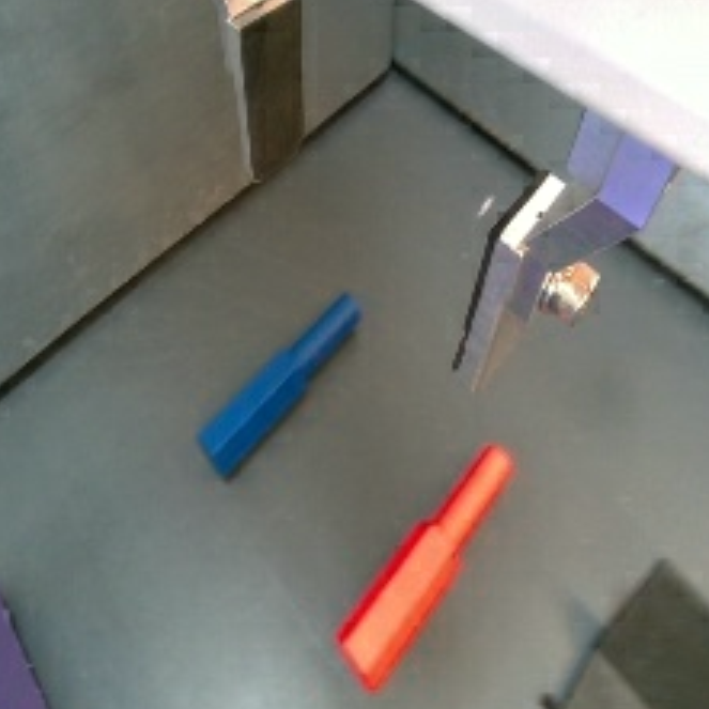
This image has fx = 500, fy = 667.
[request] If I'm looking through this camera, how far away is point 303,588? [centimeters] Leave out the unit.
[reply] 23.0
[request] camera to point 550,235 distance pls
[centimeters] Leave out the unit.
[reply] 10.5
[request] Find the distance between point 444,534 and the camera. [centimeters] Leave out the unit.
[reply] 22.4
